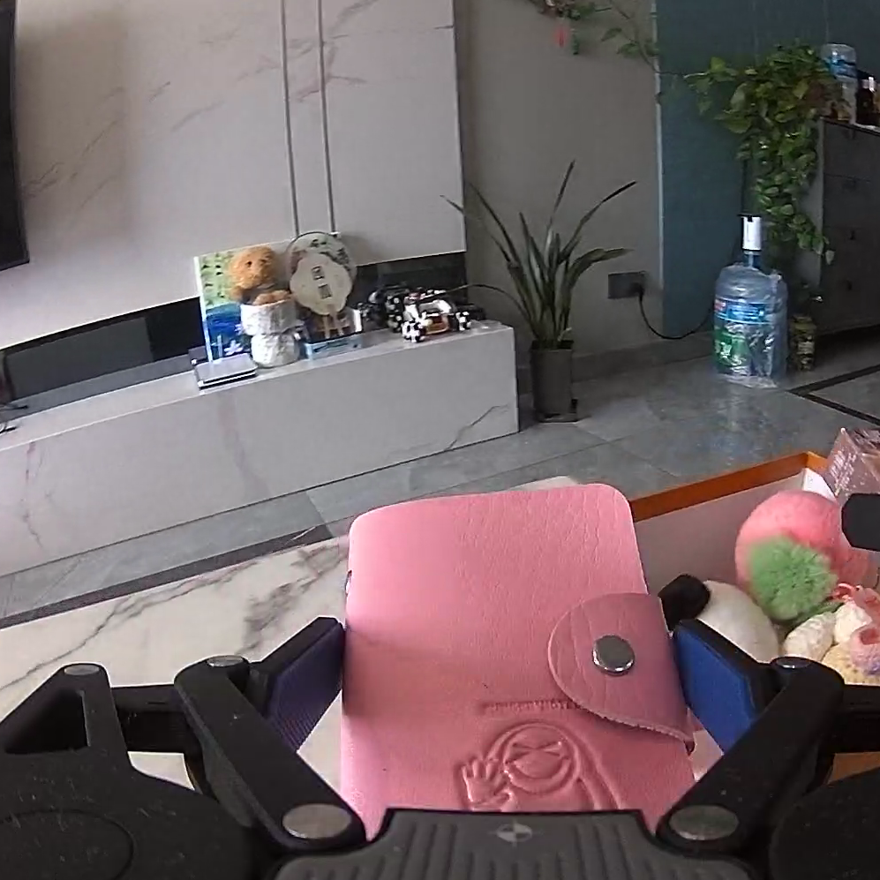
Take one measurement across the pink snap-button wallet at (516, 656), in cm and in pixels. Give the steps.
Actual size ≈ 6.8 cm
Edges: (345, 662), (673, 652)
Apparent size = √((673 − 345)² + (662 − 652)²) = 328 px
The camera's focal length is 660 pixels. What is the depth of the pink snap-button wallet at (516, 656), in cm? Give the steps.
Distance = focal length × actual size / apparent size = 660 × 6.8 / 328 = 13.7 cm
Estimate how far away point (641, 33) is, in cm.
183.9
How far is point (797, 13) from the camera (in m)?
2.116
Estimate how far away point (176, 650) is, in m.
0.436
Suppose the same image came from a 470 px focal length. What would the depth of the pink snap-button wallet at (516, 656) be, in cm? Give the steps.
Distance = focal length × actual size / apparent size = 470 × 6.8 / 328 = 9.7 cm
